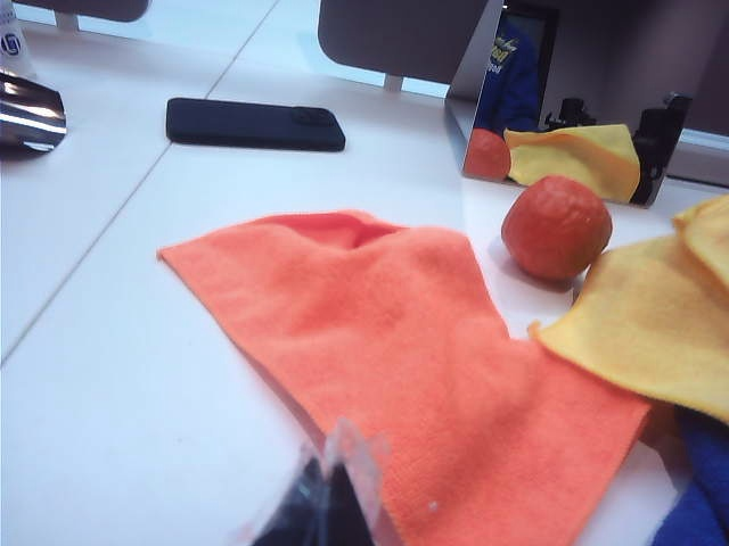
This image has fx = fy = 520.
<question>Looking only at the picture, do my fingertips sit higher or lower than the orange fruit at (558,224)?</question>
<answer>In the picture, the fingertips appear lower than the orange fruit at (558,224).</answer>
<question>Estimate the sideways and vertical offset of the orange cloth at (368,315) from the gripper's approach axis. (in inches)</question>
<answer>Shift 0.2 in right and 2.8 in down.</answer>
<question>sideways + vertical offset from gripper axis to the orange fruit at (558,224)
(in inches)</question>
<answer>The gripper should go 5.1 in right and 2.3 in down.</answer>
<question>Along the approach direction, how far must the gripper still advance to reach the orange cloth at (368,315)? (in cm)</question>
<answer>I'd say 16.1 cm.</answer>
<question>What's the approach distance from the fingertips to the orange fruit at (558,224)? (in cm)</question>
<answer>Close to 25.2 cm.</answer>
